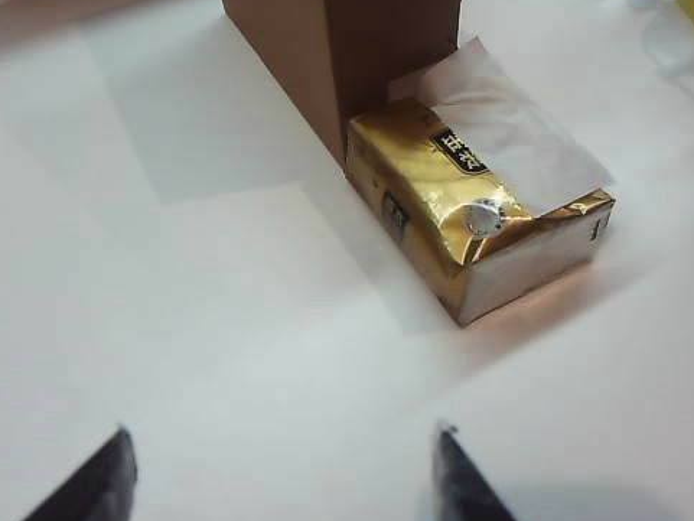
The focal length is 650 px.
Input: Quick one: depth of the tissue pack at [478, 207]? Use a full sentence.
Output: The scene depth at the tissue pack at [478, 207] is 35 centimeters.
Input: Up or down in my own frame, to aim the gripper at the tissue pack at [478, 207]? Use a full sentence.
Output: In the gripper's frame, pointing straight at the tissue pack at [478, 207] requires the gripper to move down.
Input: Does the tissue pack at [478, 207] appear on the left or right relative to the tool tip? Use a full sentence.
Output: The side of the gripper that the tissue pack at [478, 207] is on is the right.
